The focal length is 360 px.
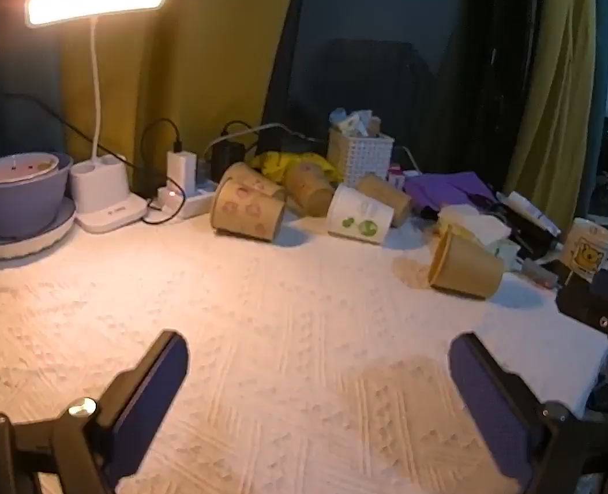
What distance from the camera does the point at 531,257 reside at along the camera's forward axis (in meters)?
0.49

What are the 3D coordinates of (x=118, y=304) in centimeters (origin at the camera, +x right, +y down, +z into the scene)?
(-17.8, 5.6, 30.2)

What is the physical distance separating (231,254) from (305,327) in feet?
0.49

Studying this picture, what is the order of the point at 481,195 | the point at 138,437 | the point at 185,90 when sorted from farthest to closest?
the point at 481,195 → the point at 185,90 → the point at 138,437

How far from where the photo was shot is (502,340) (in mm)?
326

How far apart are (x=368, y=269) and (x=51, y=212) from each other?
41.1 cm

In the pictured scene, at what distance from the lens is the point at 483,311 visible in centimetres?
37.1

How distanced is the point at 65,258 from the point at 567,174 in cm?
136.6

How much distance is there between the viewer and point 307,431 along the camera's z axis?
22.1 centimetres

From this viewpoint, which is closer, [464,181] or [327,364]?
[327,364]

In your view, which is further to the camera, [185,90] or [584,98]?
[584,98]

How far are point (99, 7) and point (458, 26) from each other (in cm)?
114.0

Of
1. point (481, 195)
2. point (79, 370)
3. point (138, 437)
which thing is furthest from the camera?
point (481, 195)

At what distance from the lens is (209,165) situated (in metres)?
0.56

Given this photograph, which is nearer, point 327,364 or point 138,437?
point 138,437

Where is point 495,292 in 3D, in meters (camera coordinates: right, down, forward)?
(0.226, 0.054, 0.371)

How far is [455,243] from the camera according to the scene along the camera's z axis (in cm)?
37.4

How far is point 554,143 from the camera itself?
3.103 ft

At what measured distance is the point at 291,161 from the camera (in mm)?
595

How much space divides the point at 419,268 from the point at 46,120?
565 mm

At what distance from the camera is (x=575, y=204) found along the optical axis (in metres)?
0.96

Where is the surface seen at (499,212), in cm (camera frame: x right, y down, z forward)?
(38.0, -6.6, 61.1)

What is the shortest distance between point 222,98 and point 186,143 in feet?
0.31
